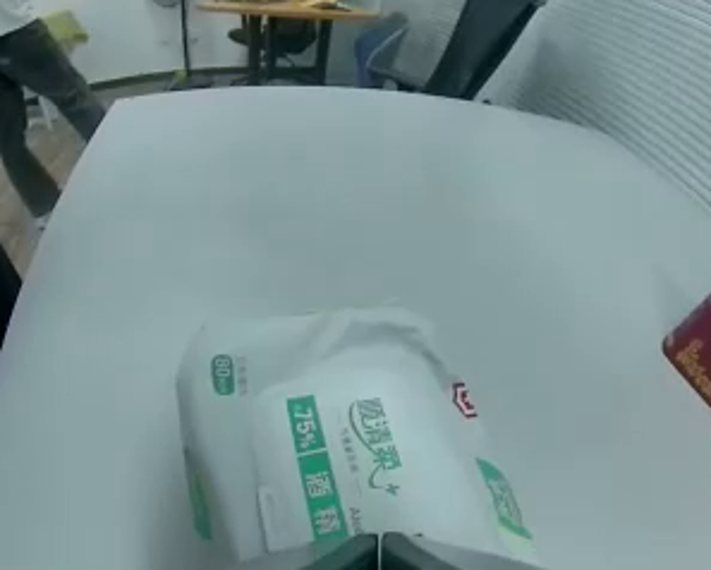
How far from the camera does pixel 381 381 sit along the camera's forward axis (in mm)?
131

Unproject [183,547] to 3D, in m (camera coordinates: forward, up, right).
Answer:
(0.115, -0.101, -0.072)

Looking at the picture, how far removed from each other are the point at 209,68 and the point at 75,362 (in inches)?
127.46

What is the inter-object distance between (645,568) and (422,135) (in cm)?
47.4

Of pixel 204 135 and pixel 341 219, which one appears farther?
pixel 204 135

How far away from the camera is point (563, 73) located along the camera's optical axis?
0.86m

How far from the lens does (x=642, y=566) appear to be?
0.12 m

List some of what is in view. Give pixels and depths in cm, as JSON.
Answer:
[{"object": "pack", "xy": [333, 439], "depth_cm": 11.0}]

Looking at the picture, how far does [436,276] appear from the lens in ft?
0.83

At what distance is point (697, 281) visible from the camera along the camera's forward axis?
330 millimetres

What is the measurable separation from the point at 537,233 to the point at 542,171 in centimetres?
17.6

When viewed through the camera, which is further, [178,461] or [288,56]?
[288,56]

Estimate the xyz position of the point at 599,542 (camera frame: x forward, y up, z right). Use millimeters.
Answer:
(127, -123, 122)

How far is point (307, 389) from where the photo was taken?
121 mm

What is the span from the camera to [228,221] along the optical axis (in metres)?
0.27

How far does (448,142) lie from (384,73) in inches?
36.49

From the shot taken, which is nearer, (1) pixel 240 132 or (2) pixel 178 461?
(2) pixel 178 461

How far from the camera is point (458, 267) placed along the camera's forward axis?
0.27 m
